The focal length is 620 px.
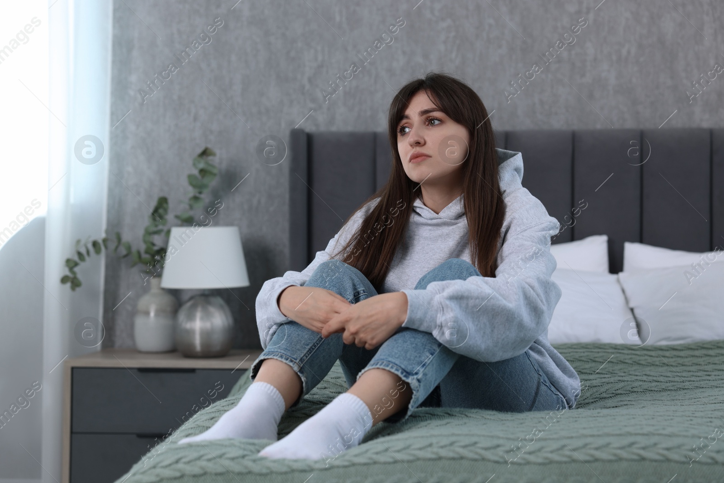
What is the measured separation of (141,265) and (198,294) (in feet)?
1.02

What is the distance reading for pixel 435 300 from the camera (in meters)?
0.98

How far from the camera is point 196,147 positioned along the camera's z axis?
2.59m

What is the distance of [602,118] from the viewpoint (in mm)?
2462

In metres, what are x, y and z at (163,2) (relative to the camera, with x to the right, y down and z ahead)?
(-0.83, -1.00, 2.59)

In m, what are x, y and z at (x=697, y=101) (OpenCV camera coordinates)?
(1.32, -0.55, 2.44)

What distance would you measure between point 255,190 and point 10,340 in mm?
1048

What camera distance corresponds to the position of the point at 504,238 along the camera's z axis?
1.28 m

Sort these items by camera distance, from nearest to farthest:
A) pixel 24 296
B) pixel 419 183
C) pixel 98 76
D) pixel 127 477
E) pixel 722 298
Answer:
pixel 127 477 < pixel 419 183 < pixel 722 298 < pixel 24 296 < pixel 98 76

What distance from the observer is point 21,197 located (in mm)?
2100

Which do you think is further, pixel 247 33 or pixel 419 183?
pixel 247 33

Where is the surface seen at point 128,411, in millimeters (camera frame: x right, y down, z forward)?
(-807, 588, 2145)

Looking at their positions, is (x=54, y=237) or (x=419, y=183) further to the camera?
(x=54, y=237)

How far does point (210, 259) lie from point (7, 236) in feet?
2.16

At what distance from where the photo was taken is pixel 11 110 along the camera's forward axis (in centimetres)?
208

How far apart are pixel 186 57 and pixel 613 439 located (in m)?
2.32

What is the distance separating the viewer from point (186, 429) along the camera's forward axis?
3.23ft

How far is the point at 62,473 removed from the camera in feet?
6.99

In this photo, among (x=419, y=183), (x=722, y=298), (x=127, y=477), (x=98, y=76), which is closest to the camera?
(x=127, y=477)

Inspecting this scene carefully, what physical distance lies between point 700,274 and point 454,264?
3.88 ft

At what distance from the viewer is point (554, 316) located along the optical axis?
6.34ft

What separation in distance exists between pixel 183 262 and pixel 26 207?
55 cm

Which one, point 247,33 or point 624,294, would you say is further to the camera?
point 247,33
